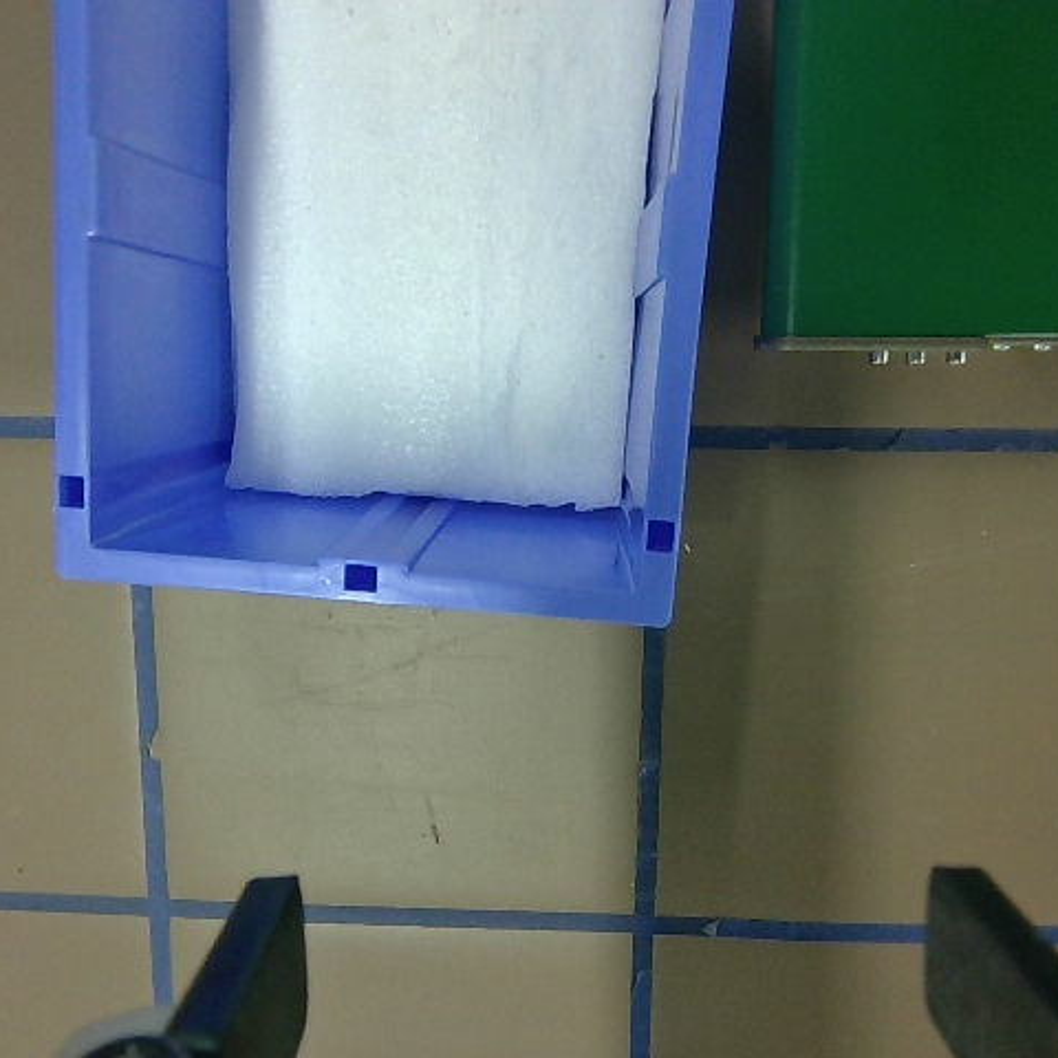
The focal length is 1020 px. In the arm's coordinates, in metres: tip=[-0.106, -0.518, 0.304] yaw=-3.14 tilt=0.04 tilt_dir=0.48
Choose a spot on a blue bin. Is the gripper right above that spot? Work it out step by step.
Blue bin: at (148, 512)
Going straight down, the gripper lands at: (584, 568)
Gap right in the picture ≈ -0.156 m
Gap up in the picture ≈ 0.041 m
Picture right, in the arm's axes = (cos(yaw), sin(yaw)) = (cos(-3.14), sin(-3.14)) = (-1.000, -0.002)
Picture up, in the arm's axes = (-sin(yaw), cos(yaw)) = (0.002, -1.000)
Move = gap right × picture right + gap up × picture up = -0.156 × (-1.000, -0.002) + 0.041 × (0.002, -1.000) = (0.156, -0.041) m
New position = tip + move = (-0.106, -0.518) + (0.156, -0.041) = (0.050, -0.559) m
Distance to move = √(0.156² + (-0.041)²) = 0.161 m
Lined up (within 0.02 m)? 0.161 ≥ 0.02, so no
